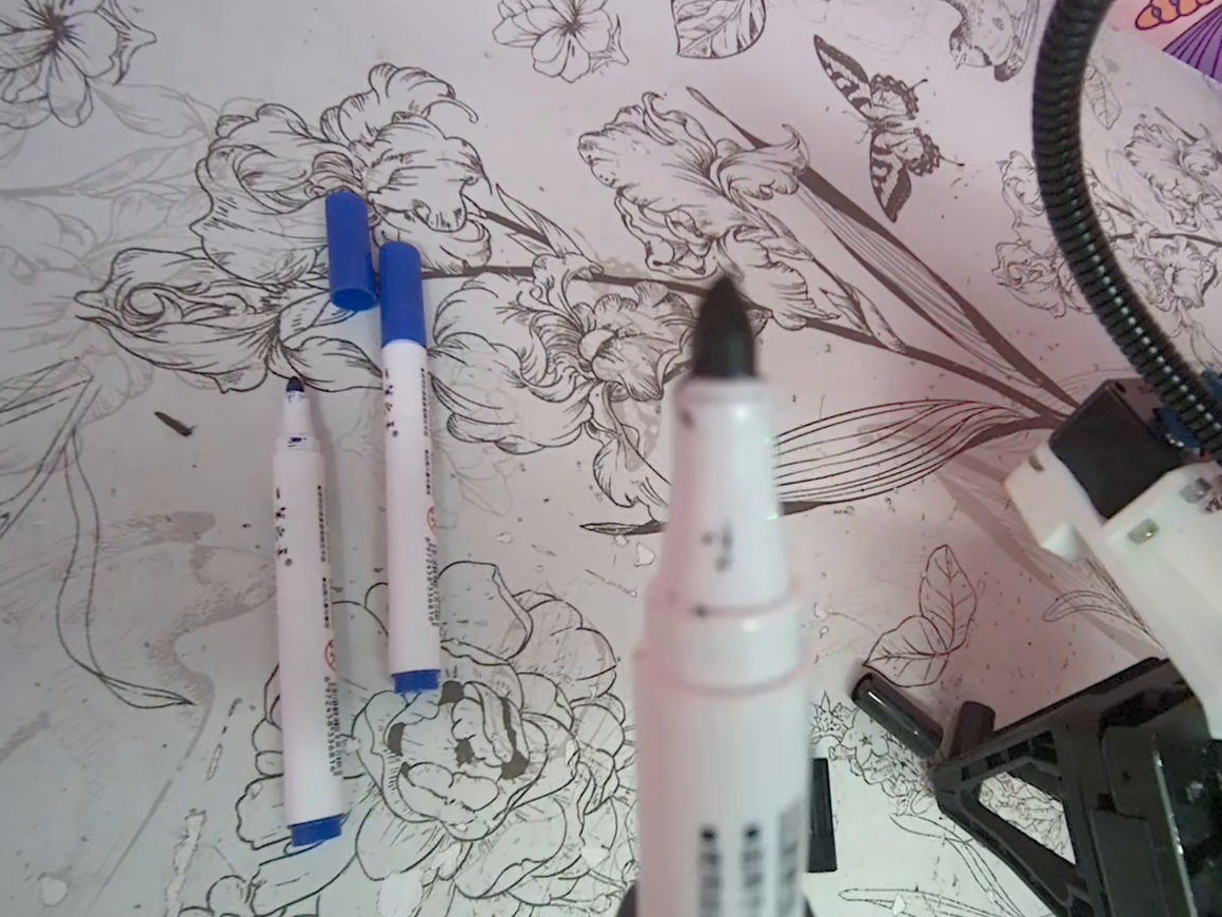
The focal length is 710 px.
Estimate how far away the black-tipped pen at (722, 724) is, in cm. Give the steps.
True span ≈ 1.3 cm
Endpoints: (638, 725), (807, 723)
Span in the image = √((807 - 638)² + (725 - 723)²) = 169 px
Distance = focal length · true span / span in the image = 710 · 1.3 / 169 = 5.5 cm
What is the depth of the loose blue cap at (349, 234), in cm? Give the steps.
True span ≈ 3.8 cm
Endpoints: (347, 191), (354, 312)
Span in the image = √((354 - 347)² + (312 - 191)²) = 121 px
Distance = focal length · true span / span in the image = 710 · 3.8 / 121 = 22.3 cm
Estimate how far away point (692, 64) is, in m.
0.319
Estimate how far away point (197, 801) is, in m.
0.190
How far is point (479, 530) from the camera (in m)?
0.234
